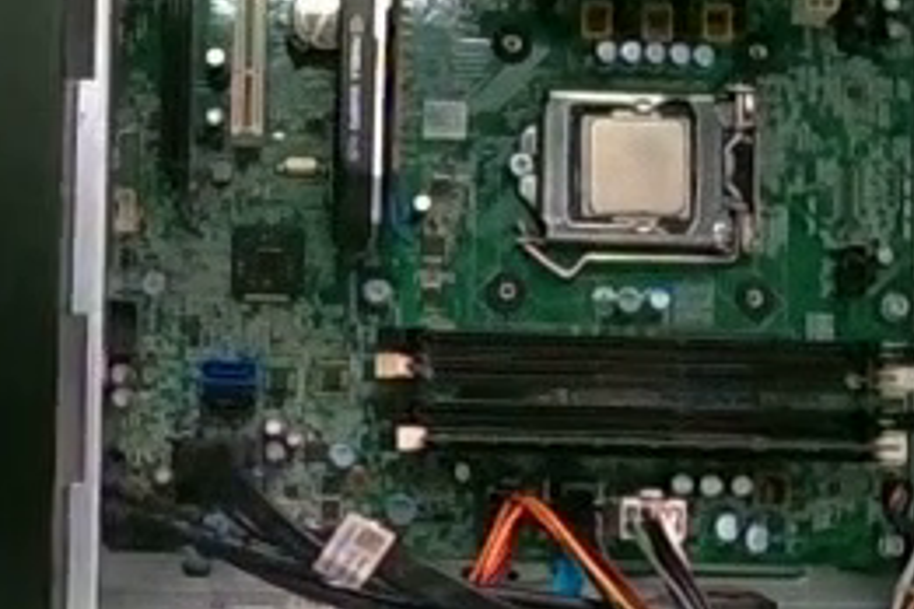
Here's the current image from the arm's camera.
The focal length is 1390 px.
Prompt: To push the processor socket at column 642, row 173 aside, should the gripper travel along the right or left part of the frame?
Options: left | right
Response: right

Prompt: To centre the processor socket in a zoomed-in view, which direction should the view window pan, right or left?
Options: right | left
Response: right

